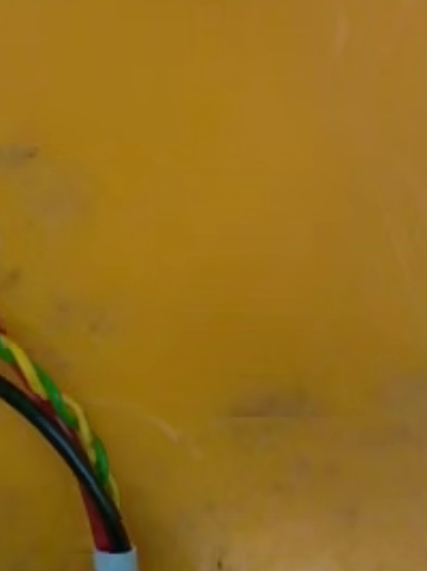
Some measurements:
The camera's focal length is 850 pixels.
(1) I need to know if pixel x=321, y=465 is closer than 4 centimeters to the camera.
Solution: No
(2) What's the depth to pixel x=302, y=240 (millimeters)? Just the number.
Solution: 87
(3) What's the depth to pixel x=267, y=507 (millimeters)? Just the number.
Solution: 96
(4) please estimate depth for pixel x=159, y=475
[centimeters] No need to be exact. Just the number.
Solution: 9
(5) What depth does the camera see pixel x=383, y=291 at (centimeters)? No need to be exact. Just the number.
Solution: 9
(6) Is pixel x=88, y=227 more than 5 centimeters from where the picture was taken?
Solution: Yes
